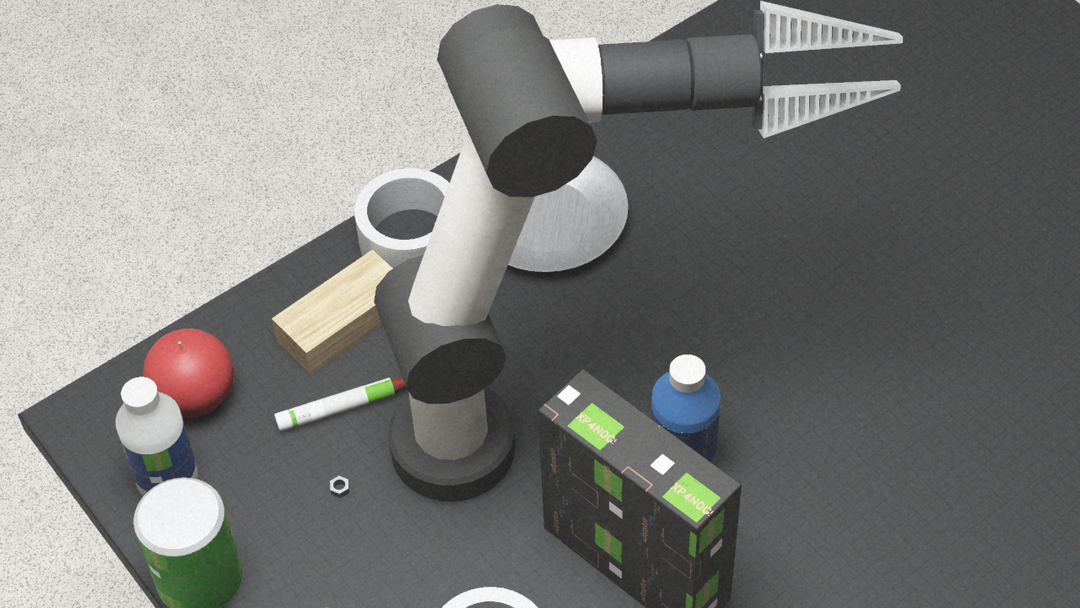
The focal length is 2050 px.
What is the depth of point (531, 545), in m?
1.776
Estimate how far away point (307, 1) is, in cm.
324.1
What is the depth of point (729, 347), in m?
1.894
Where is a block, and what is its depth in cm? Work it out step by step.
Pixel: (332, 314)
Edges: (321, 285), (359, 339)
Span in pixels = √((359 - 321)² + (339 - 285)²) = 66 px
Physical span ≈ 6.2 cm
Distance = focal length × physical span / span in pixels = 2050 × 6.2 / 66 = 192.6 cm
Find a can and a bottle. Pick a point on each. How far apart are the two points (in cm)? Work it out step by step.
Can: pixel (188, 544), depth ≈ 165.9 cm
Bottle: pixel (153, 436), depth ≈ 173.5 cm
Difference in the image plane ≈ 9.3 cm
Depth difference = 173.5 - 165.9 = 7.6 cm
Total distance = √(difference in the image plane² + depth difference²) = √(9.3² + 7.6²) = 12.0 cm
